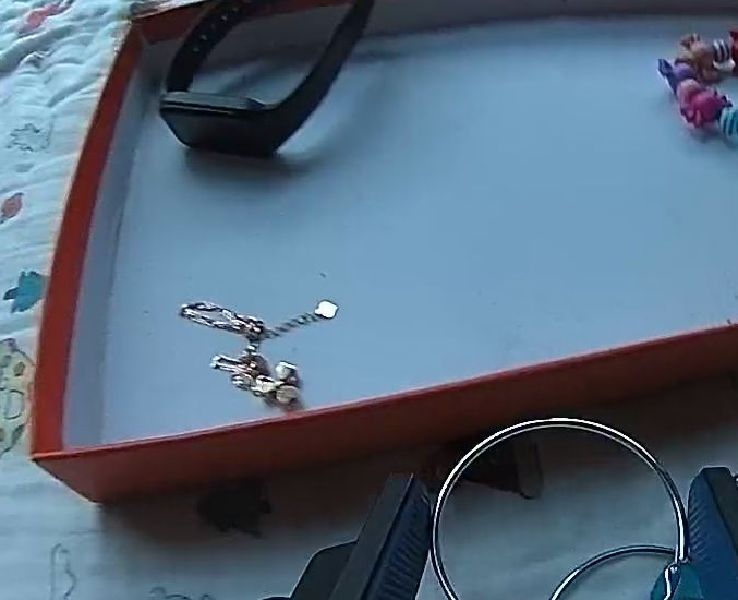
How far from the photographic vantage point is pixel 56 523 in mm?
164

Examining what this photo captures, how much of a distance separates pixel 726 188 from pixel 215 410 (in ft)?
0.57

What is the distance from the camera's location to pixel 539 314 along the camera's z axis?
0.584ft

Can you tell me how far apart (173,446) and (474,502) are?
0.231 ft

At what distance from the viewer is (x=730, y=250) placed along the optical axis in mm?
181

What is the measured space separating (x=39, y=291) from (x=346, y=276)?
0.11 meters

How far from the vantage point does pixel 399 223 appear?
204mm

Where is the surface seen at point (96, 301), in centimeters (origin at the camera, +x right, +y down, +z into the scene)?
(-8.6, 0.0, 19.6)

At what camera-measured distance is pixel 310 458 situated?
156 mm

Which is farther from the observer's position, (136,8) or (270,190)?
(136,8)

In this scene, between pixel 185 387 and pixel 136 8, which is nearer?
pixel 185 387

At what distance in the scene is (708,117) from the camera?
0.679 feet

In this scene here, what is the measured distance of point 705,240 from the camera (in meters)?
0.18

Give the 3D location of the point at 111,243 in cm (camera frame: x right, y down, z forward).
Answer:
(-8.8, -1.8, 21.4)

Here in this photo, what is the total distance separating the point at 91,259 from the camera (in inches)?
7.82

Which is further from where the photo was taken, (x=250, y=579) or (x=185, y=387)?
(x=185, y=387)

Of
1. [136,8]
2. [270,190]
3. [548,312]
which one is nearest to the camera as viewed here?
[548,312]

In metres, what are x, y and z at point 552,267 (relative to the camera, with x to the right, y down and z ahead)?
(0.052, -0.009, 0.187)

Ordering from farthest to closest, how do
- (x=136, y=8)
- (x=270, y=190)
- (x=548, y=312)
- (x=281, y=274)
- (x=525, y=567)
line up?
(x=136, y=8) > (x=270, y=190) > (x=281, y=274) > (x=548, y=312) > (x=525, y=567)

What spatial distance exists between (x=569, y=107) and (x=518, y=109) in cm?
1.9

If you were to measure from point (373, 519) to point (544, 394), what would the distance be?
0.194 ft

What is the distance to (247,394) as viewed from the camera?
0.18 metres

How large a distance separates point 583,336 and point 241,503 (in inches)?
3.92
